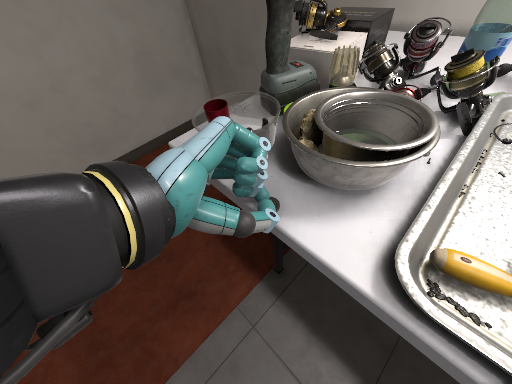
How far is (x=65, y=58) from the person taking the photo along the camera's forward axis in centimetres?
111.3

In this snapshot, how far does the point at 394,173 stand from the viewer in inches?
9.62

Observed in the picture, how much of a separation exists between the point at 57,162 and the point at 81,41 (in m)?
0.713

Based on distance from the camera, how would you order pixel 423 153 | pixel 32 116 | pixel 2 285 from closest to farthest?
1. pixel 2 285
2. pixel 423 153
3. pixel 32 116

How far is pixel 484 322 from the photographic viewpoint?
17.3cm

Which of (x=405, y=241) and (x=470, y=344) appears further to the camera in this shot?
(x=405, y=241)

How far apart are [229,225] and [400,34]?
858mm

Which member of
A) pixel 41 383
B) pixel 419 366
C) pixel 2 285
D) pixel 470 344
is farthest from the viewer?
pixel 41 383

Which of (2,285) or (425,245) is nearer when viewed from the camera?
(2,285)

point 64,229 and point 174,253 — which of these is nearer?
point 64,229

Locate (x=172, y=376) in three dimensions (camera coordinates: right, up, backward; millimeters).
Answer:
(-298, -659, -752)

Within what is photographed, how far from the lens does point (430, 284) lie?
0.637 feet

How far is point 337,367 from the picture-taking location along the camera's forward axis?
0.721 m

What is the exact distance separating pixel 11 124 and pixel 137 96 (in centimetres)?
64.8

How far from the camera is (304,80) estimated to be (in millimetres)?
392

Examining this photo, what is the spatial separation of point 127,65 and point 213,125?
1.552m

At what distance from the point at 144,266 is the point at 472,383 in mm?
1152

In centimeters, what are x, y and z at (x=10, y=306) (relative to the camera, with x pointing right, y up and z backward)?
(-8.8, -4.1, -7.5)

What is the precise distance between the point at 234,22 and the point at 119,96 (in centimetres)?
85.2

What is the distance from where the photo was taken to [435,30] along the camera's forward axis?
38.1 centimetres

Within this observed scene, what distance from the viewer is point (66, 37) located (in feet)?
3.542

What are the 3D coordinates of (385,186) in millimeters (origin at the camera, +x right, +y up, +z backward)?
(172, 7, -279)

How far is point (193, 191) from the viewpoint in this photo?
0.447 ft
